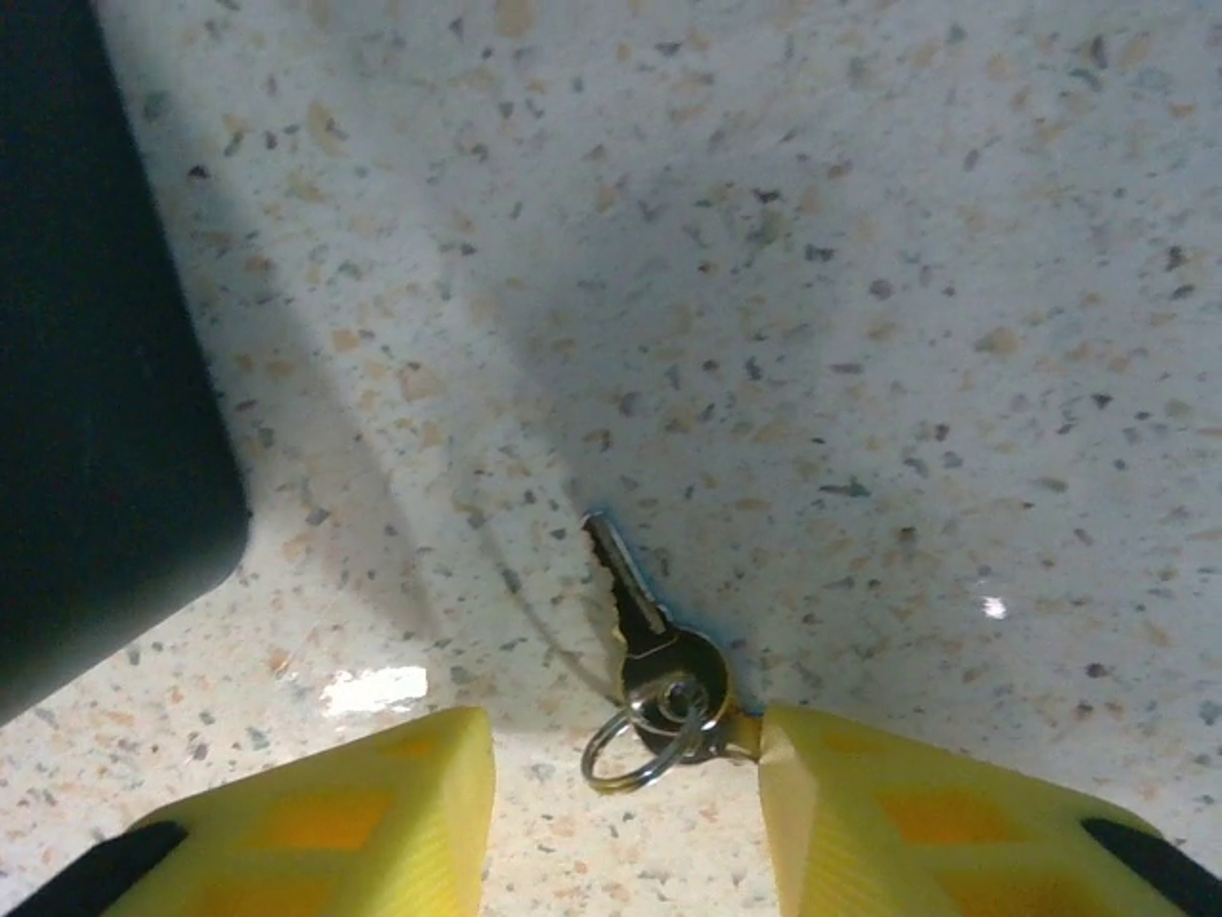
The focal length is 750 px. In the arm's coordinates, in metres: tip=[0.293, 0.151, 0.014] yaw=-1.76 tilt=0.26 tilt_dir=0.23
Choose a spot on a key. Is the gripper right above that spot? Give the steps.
Key: pixel (638, 619)
Going straight down, the gripper lands at: (627, 729)
Error right in the picture ≈ 0.002 m
Error up in the picture ≈ 0.016 m
Picture right, in the arm's axes = (cos(yaw), sin(yaw)) = (cos(-1.76), sin(-1.76)) = (-0.188, -0.982)
Picture up, in the arm's axes = (-sin(yaw), cos(yaw)) = (0.982, -0.188)
Move = error right × picture right + error up × picture up = 0.002 × (-0.188, -0.982) + 0.016 × (0.982, -0.188) = (0.015, -0.005) m
Goal = tip + move = (0.293, 0.151) + (0.015, -0.005) = (0.308, 0.146) m
Length of the move = √(0.015² + (-0.005)²) = 0.016 m
Lined up (within 0.02 m)? 0.016 < 0.02, so yes
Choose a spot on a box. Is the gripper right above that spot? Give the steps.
Box: pixel (96, 383)
Going straight down, the gripper lands at: (627, 729)
Error right in the picture ≈ -0.051 m
Error up in the picture ≈ 0.047 m
Picture right, in the arm's axes = (cos(yaw), sin(yaw)) = (cos(-1.76), sin(-1.76)) = (-0.188, -0.982)
Picture up, in the arm's axes = (-sin(yaw), cos(yaw)) = (0.982, -0.188)
Move = error right × picture right + error up × picture up = -0.051 × (-0.188, -0.982) + 0.047 × (0.982, -0.188) = (0.056, 0.041) m
Goal = tip + move = (0.293, 0.151) + (0.056, 0.041) = (0.349, 0.192) m
Length of the move = √(0.056² + 0.041²) = 0.069 m
Lined up (within 0.02 m)? 0.069 ≥ 0.02, so no
